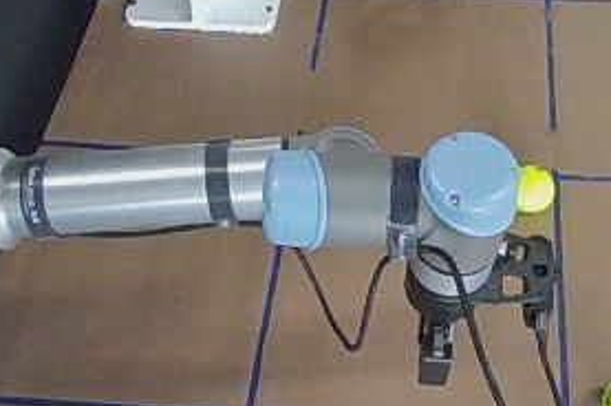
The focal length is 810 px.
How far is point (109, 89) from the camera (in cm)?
133.6
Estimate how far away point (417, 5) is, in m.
1.448
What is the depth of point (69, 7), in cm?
154.5
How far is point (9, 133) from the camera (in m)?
1.354
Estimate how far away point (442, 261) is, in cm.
65.9
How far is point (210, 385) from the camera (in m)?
1.045
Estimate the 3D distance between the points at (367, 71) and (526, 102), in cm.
26.7
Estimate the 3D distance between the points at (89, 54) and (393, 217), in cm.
96.4
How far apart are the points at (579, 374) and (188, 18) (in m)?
0.879
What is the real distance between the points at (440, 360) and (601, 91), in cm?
72.2
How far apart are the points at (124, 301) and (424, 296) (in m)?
0.560
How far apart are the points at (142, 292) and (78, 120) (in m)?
0.345
